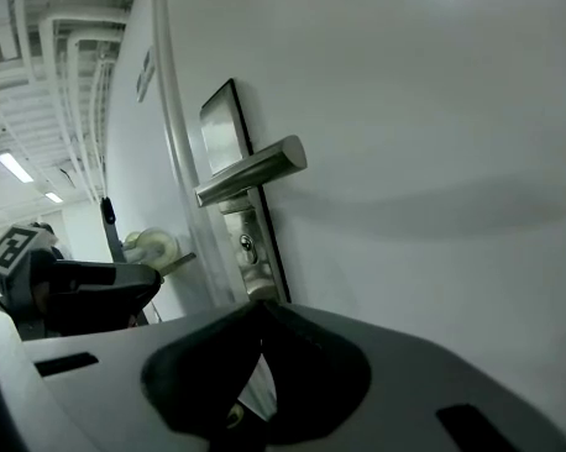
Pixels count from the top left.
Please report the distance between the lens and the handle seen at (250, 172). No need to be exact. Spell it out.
twelve centimetres

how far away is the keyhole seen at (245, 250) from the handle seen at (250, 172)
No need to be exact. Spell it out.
thirteen centimetres

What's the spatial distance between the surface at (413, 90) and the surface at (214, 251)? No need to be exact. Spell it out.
thirty-four centimetres

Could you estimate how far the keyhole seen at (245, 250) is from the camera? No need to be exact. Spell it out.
twenty-three centimetres

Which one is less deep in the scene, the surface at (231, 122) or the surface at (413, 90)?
the surface at (413, 90)

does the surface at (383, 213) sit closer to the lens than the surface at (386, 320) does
yes

